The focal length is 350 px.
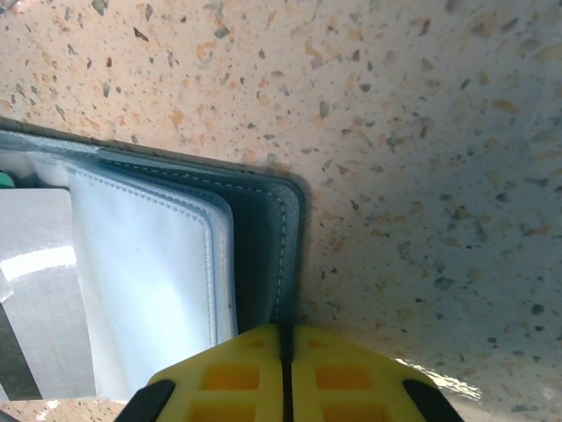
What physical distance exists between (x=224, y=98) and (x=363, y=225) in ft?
0.135

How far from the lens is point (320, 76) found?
66 millimetres

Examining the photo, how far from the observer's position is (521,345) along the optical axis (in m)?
0.073

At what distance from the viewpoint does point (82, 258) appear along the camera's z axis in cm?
10.9

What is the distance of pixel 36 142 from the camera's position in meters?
0.102

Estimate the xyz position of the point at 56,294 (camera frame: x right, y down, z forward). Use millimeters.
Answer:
(-76, 27, 115)

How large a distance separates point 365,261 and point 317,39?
1.87 inches

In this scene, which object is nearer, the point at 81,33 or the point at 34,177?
the point at 81,33

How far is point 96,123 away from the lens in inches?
3.61

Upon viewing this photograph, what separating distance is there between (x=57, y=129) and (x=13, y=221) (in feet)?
0.104

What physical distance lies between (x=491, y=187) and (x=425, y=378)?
0.122 ft

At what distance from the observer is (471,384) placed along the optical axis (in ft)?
0.266

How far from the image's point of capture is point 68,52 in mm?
86

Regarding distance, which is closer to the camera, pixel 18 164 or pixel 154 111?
pixel 154 111

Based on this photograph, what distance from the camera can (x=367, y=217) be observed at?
0.243 feet

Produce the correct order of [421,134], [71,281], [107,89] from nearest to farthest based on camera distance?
[421,134], [107,89], [71,281]

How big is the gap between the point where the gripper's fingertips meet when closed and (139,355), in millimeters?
56

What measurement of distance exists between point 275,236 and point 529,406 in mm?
70

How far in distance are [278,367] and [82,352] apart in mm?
97

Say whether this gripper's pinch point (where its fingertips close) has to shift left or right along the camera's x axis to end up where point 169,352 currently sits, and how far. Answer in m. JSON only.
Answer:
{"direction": "left", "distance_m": 0.036}

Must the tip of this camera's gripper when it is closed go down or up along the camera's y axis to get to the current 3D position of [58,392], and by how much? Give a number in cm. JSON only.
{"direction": "down", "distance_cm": 3.6}

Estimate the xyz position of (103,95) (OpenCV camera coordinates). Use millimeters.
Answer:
(-46, -30, 87)

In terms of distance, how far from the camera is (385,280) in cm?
7.9

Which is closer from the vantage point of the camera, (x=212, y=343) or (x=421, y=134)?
(x=421, y=134)

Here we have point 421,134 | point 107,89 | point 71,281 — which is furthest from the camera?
point 71,281

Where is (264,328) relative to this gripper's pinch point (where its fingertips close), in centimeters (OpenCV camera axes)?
(-0.6, -0.6, -0.7)

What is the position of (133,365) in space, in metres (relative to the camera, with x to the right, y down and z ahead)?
(-0.052, 0.053, 0.120)
